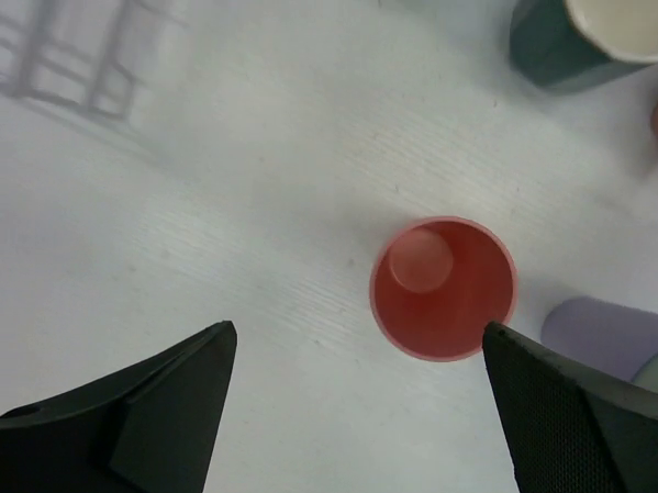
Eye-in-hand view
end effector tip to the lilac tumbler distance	17.5 centimeters
